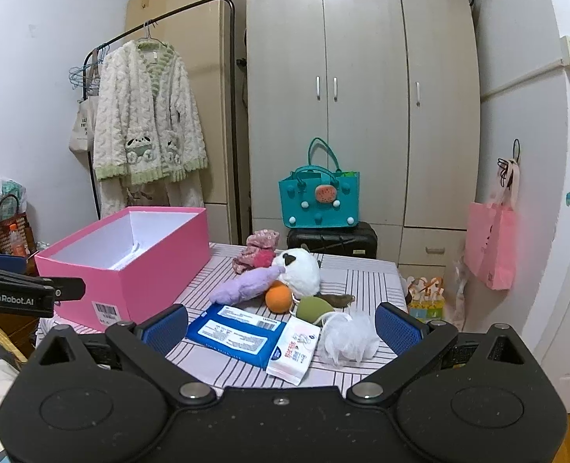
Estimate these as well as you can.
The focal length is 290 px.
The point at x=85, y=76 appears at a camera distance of 45.9 in.
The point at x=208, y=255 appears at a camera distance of 22.9 in.
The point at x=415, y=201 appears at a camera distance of 47.1 in.
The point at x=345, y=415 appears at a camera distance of 1.9 in.
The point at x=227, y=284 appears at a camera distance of 16.3 in.
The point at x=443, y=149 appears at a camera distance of 43.1 in.
